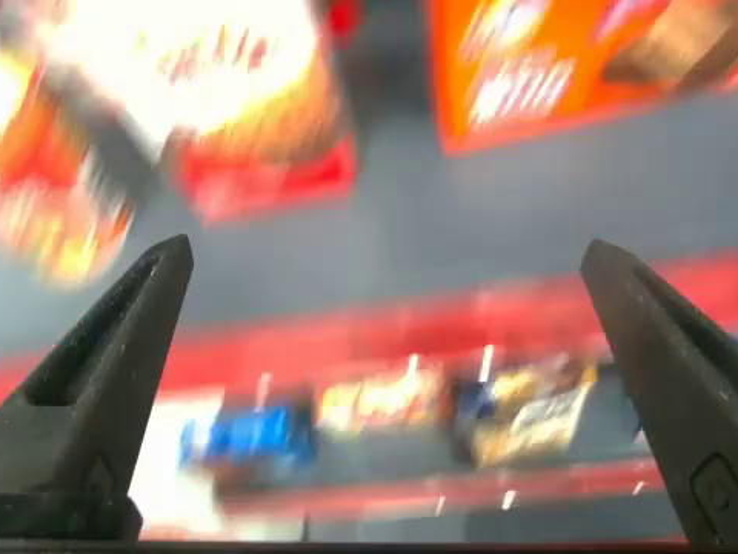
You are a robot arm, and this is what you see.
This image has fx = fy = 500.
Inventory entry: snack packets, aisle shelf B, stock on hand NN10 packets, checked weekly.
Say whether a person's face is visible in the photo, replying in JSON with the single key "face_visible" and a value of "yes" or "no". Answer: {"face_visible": "no"}
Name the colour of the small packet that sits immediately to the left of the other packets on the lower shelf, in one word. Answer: Blue
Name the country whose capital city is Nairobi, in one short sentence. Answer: Nairobi is the capital of Kenya.
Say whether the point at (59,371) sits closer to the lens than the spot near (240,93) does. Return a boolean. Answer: true
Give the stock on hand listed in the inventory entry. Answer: NN10 packets
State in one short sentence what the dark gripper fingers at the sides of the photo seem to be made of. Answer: They seem to be made of hard black plastic.
